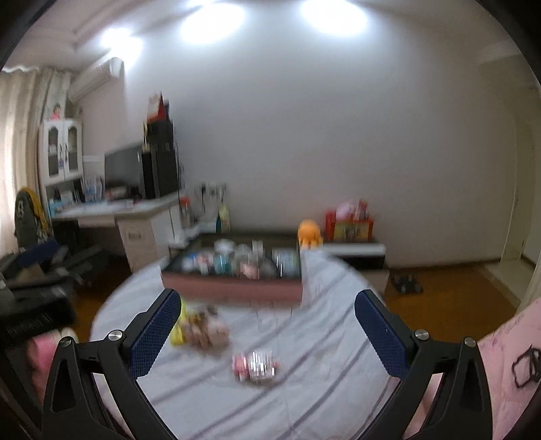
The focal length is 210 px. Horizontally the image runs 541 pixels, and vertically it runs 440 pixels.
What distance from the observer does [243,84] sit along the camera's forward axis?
1.252 meters

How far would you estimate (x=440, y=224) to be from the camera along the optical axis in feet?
4.677

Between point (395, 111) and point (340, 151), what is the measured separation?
1.976 feet

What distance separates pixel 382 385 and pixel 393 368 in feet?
0.657

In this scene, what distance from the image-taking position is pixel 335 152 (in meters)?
1.362

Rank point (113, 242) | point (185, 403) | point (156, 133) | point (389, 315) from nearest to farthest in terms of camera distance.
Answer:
point (389, 315) → point (185, 403) → point (156, 133) → point (113, 242)

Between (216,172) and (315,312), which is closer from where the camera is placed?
(315,312)

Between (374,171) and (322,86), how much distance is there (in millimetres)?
741

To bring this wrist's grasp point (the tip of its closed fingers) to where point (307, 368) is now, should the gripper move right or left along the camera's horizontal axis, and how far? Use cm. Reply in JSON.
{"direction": "right", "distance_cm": 5.3}

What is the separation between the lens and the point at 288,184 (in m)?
1.479

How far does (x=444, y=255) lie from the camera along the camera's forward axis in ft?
4.961

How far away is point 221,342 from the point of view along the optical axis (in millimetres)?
256

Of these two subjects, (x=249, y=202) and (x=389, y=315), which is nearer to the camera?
(x=389, y=315)

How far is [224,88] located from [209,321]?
1579 mm

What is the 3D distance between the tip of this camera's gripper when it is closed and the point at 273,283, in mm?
229

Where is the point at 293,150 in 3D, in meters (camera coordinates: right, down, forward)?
(0.197, -0.578, 1.391)

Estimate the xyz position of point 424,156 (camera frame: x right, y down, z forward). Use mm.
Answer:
(1298, -621, 1264)

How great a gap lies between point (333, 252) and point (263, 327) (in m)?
1.011

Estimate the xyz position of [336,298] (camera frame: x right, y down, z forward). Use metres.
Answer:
(0.132, 0.124, 0.362)

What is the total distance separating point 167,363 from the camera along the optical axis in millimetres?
224

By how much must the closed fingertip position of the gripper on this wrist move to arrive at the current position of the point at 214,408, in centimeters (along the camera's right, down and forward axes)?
(-6.0, 16.4, 4.0)

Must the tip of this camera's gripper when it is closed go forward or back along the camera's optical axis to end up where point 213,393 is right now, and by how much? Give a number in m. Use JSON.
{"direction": "forward", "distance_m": 0.059}

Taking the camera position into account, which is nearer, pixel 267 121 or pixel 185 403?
pixel 185 403

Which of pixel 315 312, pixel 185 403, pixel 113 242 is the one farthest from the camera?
pixel 113 242

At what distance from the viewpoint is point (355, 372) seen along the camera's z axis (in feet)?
0.677

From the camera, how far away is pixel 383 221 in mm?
1489

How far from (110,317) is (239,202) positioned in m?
1.329
